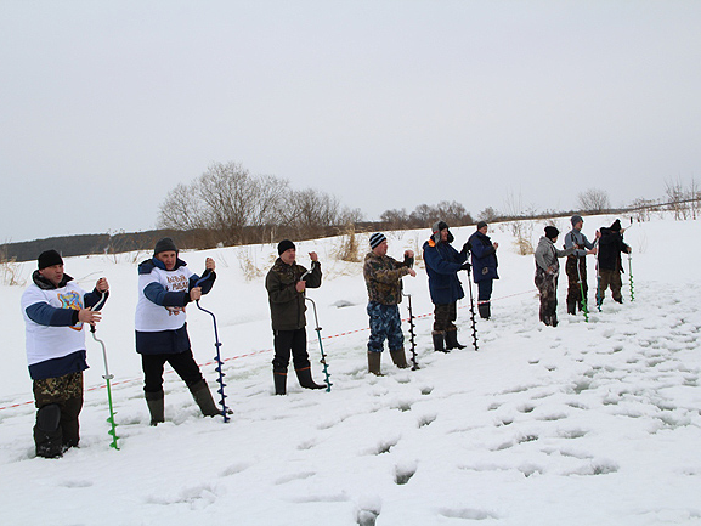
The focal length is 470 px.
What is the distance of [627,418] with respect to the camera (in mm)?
4114

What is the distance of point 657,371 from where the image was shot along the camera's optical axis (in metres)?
5.39

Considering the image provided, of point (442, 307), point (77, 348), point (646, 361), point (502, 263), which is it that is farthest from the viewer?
point (502, 263)

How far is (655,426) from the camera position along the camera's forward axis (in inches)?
155

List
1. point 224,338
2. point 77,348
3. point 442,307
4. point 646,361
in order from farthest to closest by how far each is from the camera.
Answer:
1. point 224,338
2. point 442,307
3. point 646,361
4. point 77,348

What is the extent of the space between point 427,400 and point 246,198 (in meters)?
25.8

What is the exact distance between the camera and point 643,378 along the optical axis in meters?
5.16

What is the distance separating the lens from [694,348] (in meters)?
6.25

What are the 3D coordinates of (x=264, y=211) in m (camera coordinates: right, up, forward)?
(-5.49, 3.24, 29.88)

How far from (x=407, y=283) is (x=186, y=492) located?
12445mm

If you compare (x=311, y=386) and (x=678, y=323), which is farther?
(x=678, y=323)

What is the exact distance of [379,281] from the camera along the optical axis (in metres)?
6.10

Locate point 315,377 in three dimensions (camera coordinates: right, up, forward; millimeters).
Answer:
(-498, -1606, 6637)

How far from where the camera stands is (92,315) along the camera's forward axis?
389 cm

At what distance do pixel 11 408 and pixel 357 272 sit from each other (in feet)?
36.4

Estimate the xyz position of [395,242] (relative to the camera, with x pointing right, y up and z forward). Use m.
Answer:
(2.06, 0.95, 21.80)

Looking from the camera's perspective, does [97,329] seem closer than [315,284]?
No

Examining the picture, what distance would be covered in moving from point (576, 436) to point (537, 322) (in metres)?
5.11

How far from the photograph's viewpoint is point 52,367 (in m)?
4.08

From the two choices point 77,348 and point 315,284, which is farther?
point 315,284

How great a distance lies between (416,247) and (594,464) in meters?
16.5

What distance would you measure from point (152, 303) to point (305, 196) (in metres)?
31.4

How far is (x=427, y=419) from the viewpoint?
4.53 meters
